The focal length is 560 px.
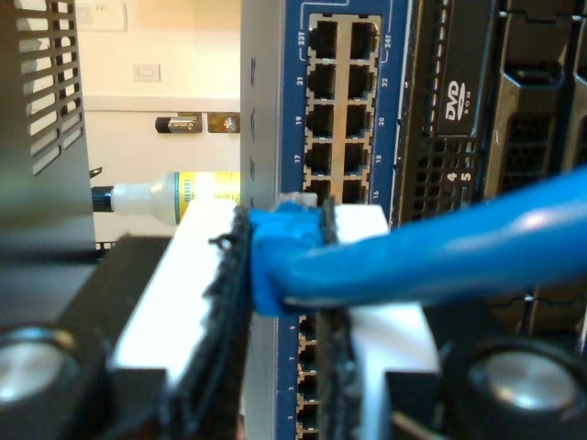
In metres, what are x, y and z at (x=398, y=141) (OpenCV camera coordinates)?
(0.037, -0.028, 0.208)

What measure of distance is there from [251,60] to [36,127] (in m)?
0.185

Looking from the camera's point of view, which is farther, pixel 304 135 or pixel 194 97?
pixel 194 97

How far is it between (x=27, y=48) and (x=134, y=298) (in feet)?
1.203

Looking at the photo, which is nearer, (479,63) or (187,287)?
(187,287)

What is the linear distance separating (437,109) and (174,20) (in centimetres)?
243.6

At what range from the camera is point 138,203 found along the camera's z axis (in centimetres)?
67.8

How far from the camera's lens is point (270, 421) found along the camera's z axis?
0.249 meters

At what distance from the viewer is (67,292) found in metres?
0.482

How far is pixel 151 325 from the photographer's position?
0.070 meters

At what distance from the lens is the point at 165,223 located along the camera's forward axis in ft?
2.276

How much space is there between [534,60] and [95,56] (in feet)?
8.055

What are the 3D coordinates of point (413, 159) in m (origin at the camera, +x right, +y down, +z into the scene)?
(0.042, -0.021, 0.206)

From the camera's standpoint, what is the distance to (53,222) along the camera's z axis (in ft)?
1.452

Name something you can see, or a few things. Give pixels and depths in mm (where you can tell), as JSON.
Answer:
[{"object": "blue cable", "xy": [430, 256]}, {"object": "network switch", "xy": [344, 101], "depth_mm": 202}]

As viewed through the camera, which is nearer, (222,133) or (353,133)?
(353,133)

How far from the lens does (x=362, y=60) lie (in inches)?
7.81

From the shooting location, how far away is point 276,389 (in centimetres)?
23.5
